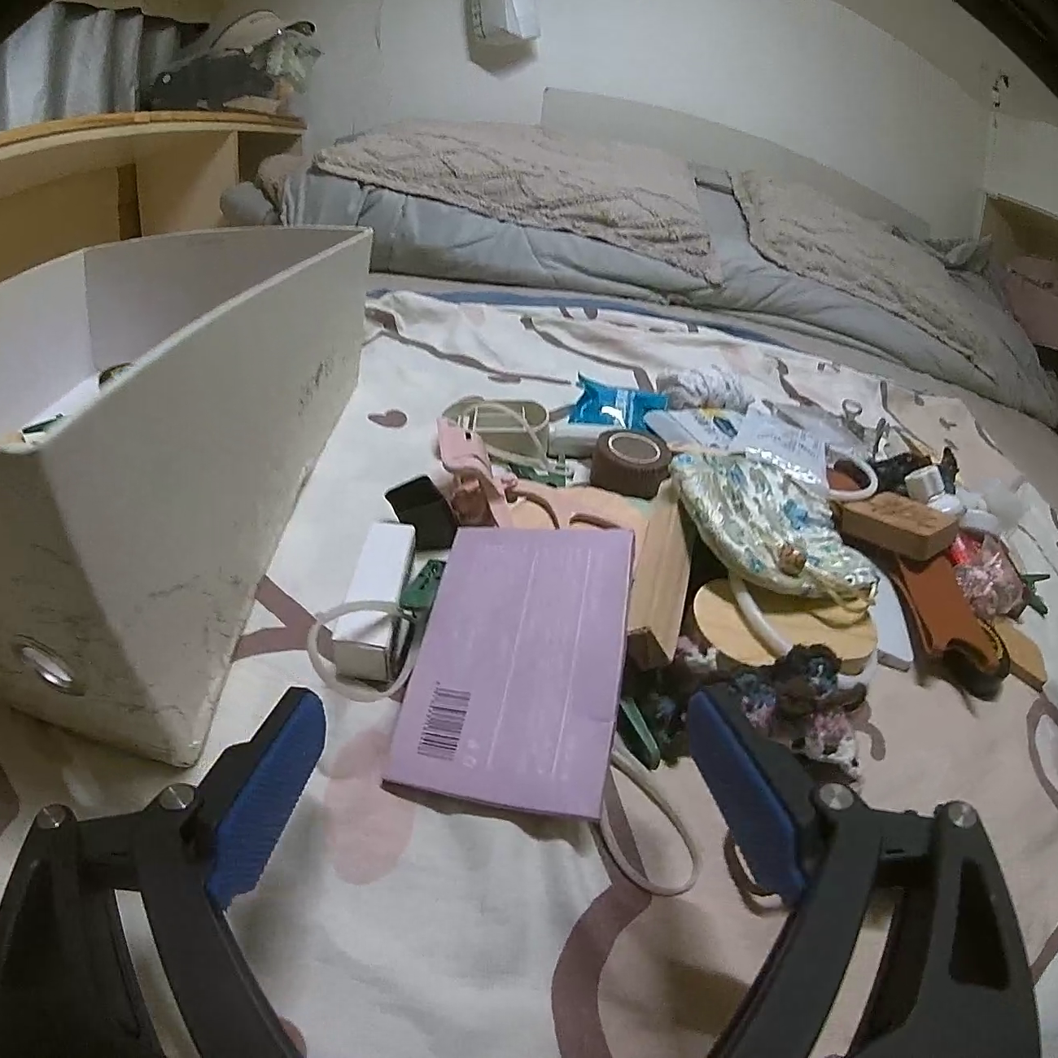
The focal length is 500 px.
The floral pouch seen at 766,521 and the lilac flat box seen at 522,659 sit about 135 mm from each other.
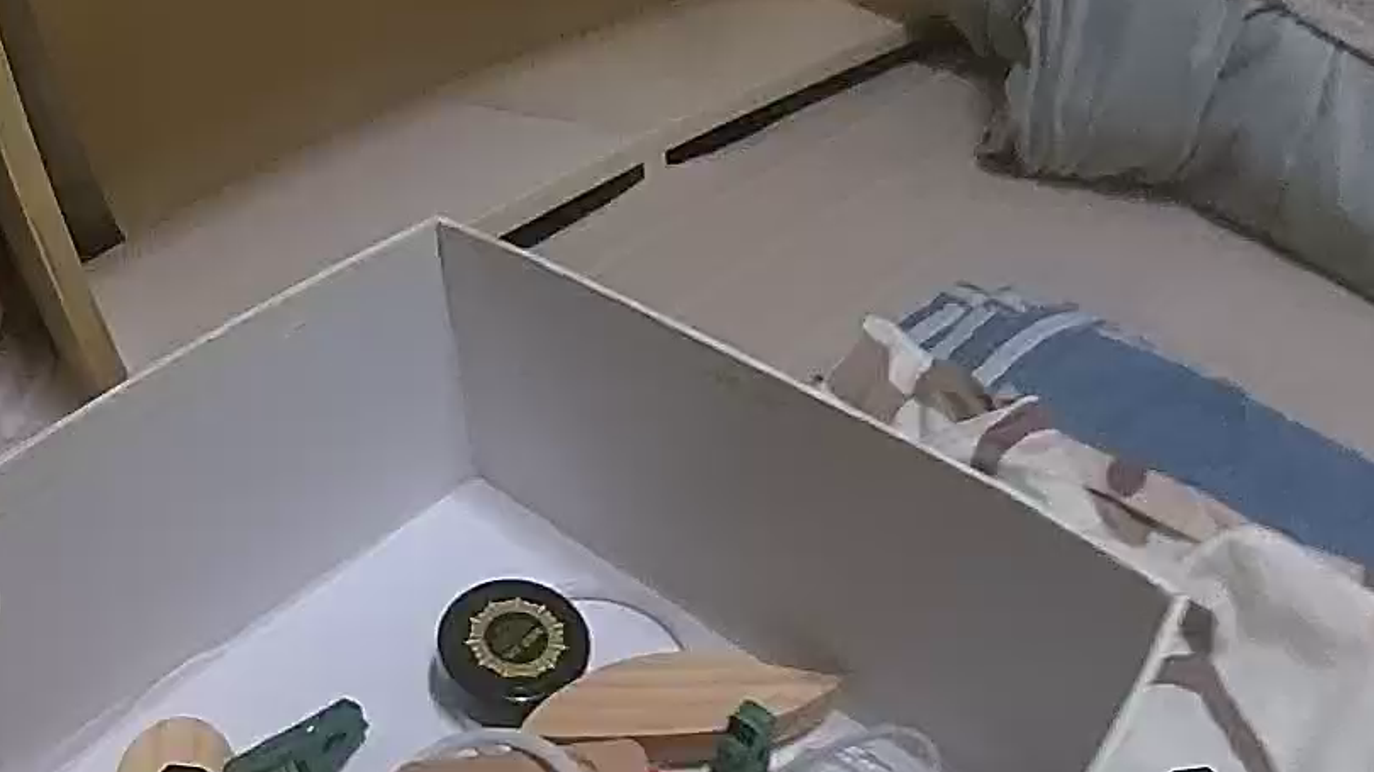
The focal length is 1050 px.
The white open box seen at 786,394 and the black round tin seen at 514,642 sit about 119 mm from each other.
